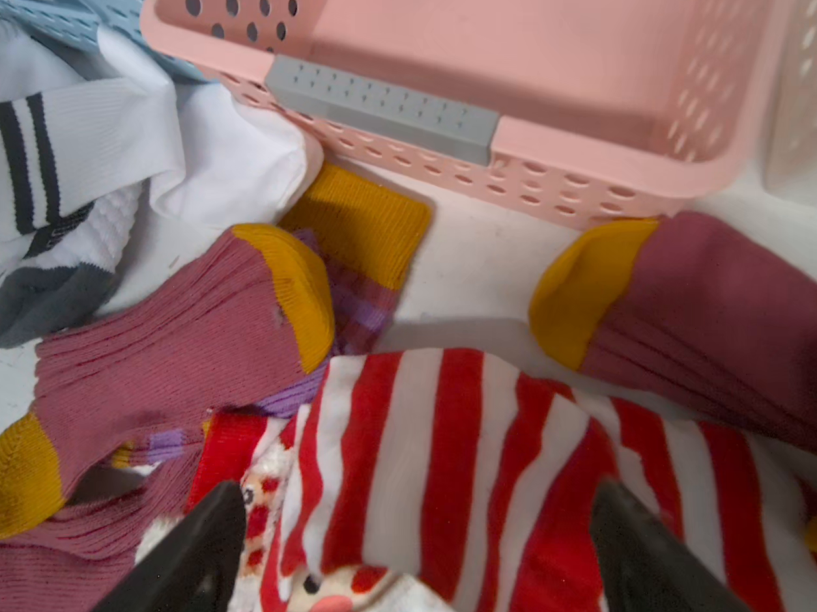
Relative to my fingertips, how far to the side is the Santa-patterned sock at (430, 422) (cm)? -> Right: 0.4 cm.
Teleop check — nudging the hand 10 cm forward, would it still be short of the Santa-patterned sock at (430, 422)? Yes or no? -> No.
